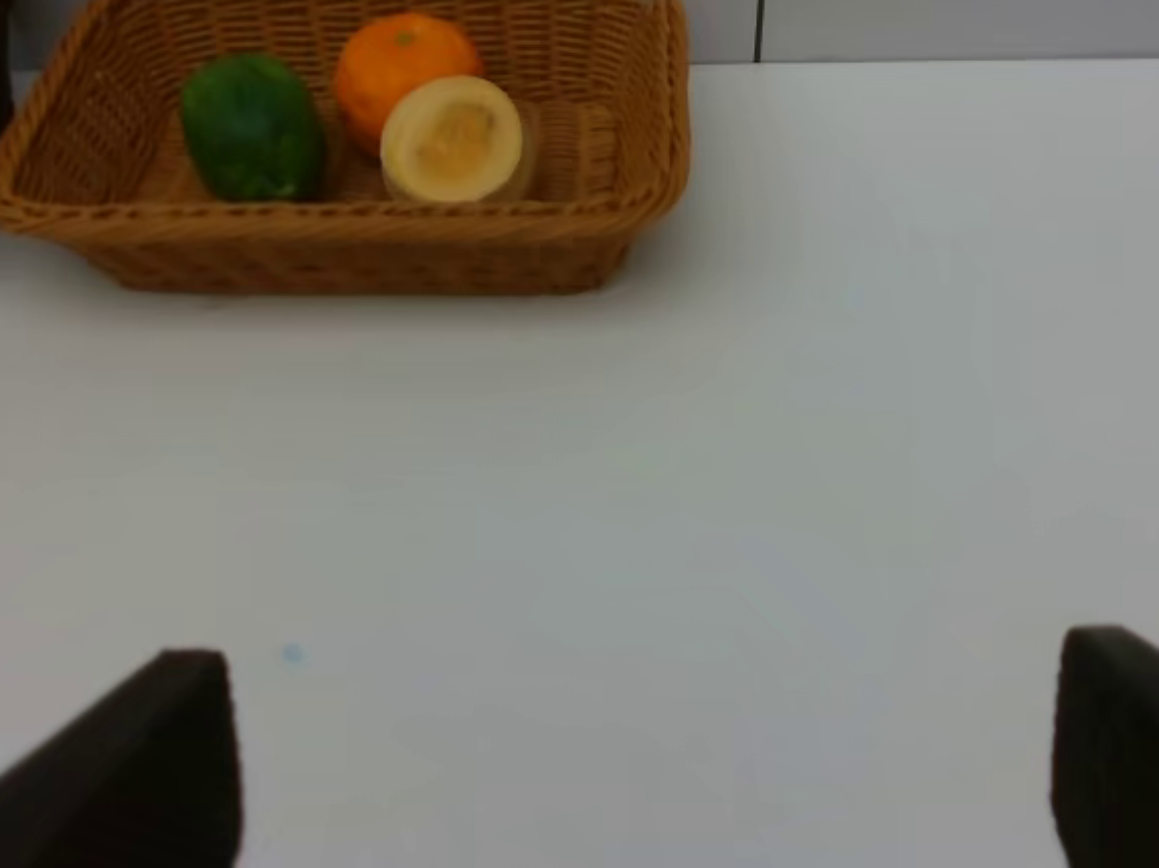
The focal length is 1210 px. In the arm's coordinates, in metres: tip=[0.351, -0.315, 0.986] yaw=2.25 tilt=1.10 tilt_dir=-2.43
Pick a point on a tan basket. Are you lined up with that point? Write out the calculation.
Tan basket: at (361, 255)
Going straight down, the gripper lands: below the picture
Gap right in the picture ≈ -0.116 m
Gap up in the picture ≈ 0.315 m
Picture right, in the arm's axes = (cos(yaw), sin(yaw)) = (cos(2.25), sin(2.25)) = (-0.628, 0.778)
Picture up, in the arm's axes = (-sin(yaw), cos(yaw)) = (-0.778, -0.628)
Move = gap right × picture right + gap up × picture up = -0.116 × (-0.628, 0.778) + 0.315 × (-0.778, -0.628) = (-0.172, -0.288) m
New position = tip + move = (0.351, -0.315) + (-0.172, -0.288) = (0.179, -0.603) m
Distance to move = √((-0.172)² + (-0.288)²) = 0.335 m
Lined up (within 0.02 m)? 0.335 ≥ 0.02, so no
